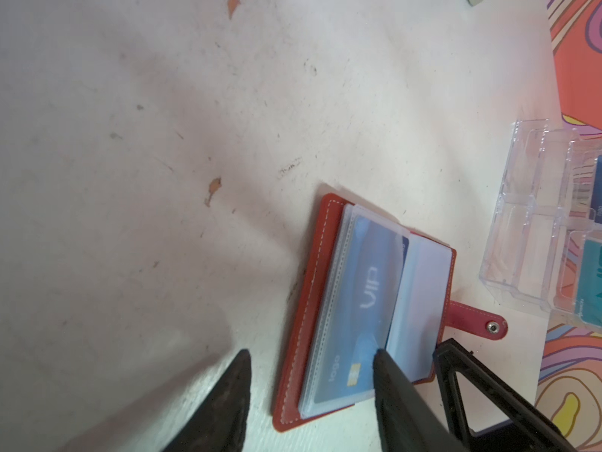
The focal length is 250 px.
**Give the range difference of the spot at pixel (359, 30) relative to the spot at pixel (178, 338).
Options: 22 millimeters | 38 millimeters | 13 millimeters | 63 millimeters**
38 millimeters

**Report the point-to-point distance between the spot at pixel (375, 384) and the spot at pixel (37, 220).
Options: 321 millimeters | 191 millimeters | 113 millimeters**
113 millimeters

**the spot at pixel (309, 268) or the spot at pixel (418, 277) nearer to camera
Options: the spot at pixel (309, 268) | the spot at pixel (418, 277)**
the spot at pixel (309, 268)

